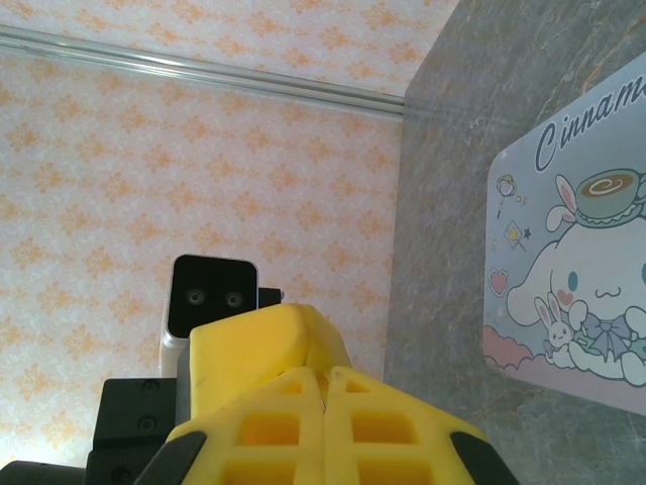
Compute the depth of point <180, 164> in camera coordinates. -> 76.4 cm.
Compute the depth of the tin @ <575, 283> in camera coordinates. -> 16.4 cm.
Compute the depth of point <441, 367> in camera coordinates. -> 45.0 cm.
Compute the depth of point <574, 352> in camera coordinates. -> 16.0 cm.
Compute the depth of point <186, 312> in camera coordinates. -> 18.1 cm.
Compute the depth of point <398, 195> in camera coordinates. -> 72.1 cm.
